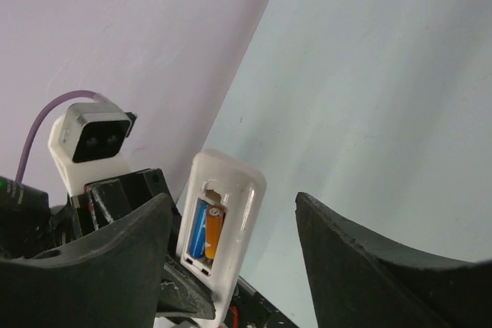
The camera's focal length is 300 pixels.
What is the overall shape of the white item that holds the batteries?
A rounded rectangle

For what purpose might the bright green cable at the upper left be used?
The cable at the upper left is purple rather than bright green.

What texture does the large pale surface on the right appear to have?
Smooth and plain

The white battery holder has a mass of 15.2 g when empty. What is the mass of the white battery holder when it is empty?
The empty white battery holder has a mass of 15.2 g.

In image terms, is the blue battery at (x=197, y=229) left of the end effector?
Yes

